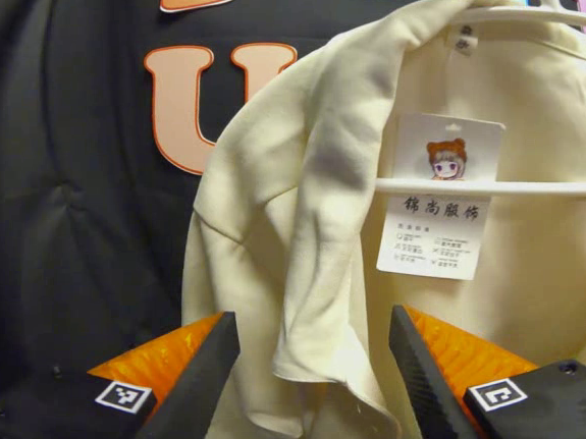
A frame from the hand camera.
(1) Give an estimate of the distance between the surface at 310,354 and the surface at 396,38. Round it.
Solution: I get 15 centimetres.
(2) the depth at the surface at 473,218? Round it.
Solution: About 15 centimetres from the camera.
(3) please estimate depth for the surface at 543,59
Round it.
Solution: Roughly 11 centimetres from the viewpoint.
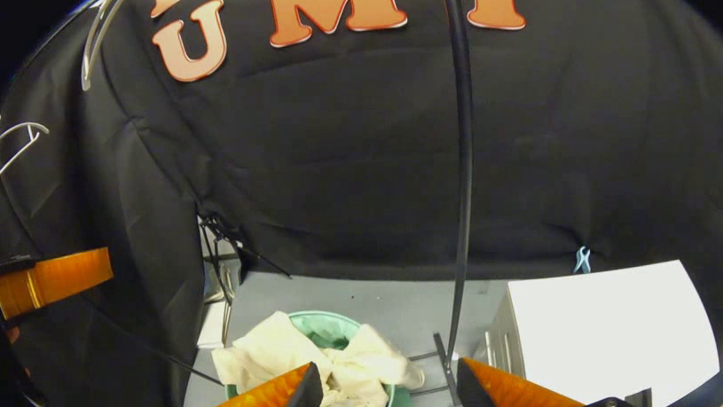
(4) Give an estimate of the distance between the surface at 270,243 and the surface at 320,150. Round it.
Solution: I get 58 centimetres.
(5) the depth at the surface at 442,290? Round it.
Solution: About 115 centimetres from the camera.
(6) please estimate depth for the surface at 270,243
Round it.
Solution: Roughly 122 centimetres from the viewpoint.
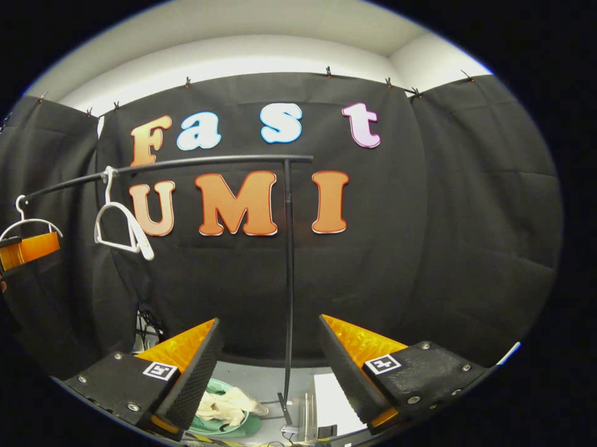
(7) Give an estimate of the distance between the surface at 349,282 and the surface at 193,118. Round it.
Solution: I get 131 centimetres.
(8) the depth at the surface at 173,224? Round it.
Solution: About 86 centimetres from the camera.
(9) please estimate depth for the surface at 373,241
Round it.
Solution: Roughly 97 centimetres from the viewpoint.
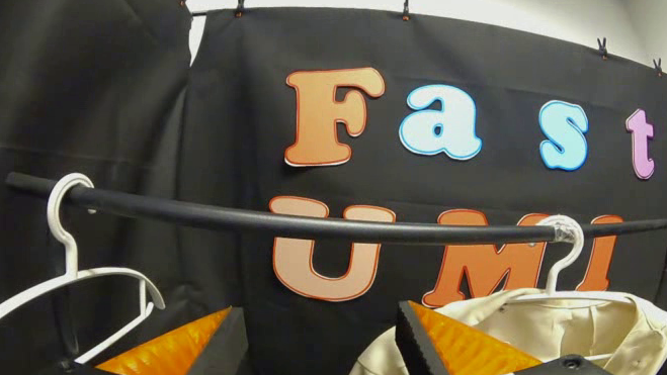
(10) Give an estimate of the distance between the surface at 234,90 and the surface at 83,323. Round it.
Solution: I get 91 centimetres.
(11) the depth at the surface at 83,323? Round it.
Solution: About 48 centimetres from the camera.
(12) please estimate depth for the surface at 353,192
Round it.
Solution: Roughly 91 centimetres from the viewpoint.
